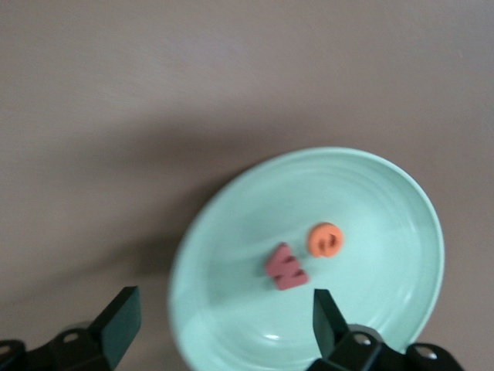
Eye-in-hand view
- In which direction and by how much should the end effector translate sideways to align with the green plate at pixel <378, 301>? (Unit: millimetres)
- Right 116 mm
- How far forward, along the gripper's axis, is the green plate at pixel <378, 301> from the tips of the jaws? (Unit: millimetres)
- 69 mm
